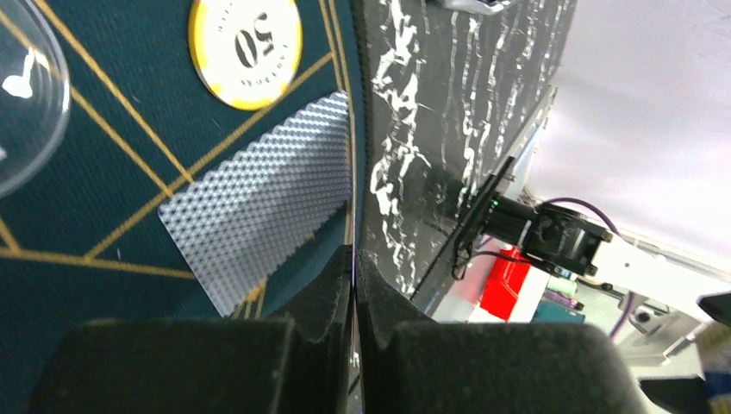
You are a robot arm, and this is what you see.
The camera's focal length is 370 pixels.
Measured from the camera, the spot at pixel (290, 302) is 8.9 centimeters away.
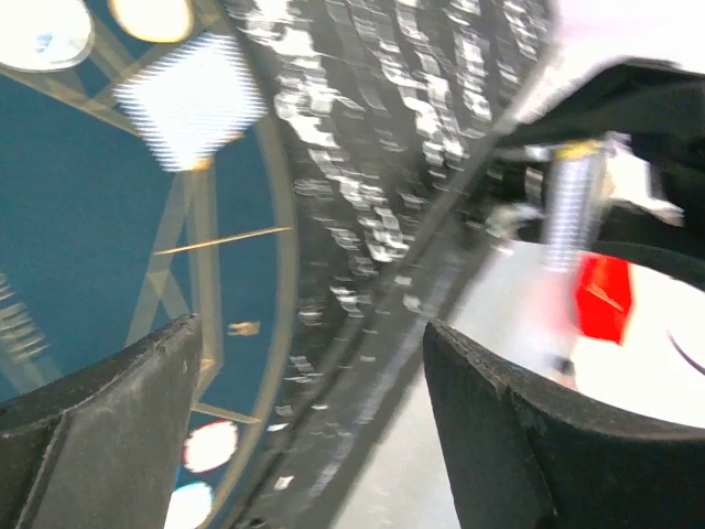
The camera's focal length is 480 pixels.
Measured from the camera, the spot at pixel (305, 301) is 43.4 centimeters away.
